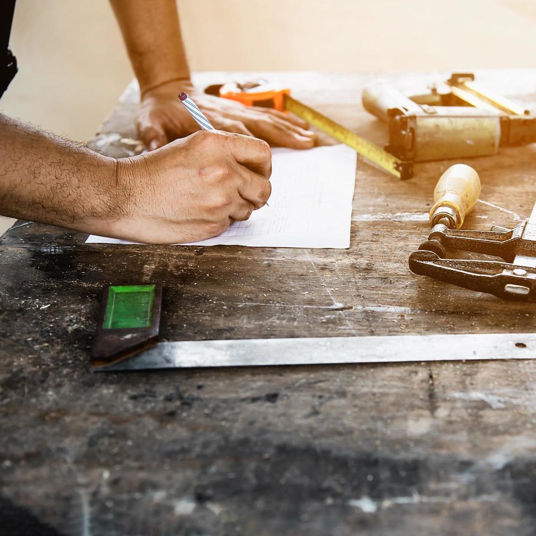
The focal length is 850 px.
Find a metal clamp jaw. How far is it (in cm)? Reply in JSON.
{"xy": [491, 269], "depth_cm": 53.5}
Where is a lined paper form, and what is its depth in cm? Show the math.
Position in the image: (296, 204)
Edge pixels: (89, 242), (353, 180)
Size in the image = sqrt((353 - 89)^2 + (242 - 180)^2) = 271 px
Real size: about 20.2 cm
Distance from the camera = focal length * real size / size in the image = 850 * 20.2 / 271 = 63.4 cm
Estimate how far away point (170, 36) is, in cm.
79.0
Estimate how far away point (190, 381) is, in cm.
47.1
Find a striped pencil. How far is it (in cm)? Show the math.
Position in the image: (197, 114)
Edge pixels: (179, 93), (268, 205)
Size in the image = sqrt((268 - 179)^2 + (205 - 93)^2) = 143 px
Real size: about 10.0 cm
Distance from the camera = focal length * real size / size in the image = 850 * 10.0 / 143 = 59.4 cm
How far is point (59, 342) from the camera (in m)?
0.494
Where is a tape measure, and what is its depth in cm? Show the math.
Position in the image: (315, 120)
Edge pixels: (223, 84), (412, 171)
Size in the image = sqrt((412 - 223)^2 + (171 - 84)^2) = 208 px
Real size: about 18.8 cm
Distance from the camera = focal length * real size / size in the image = 850 * 18.8 / 208 = 76.8 cm
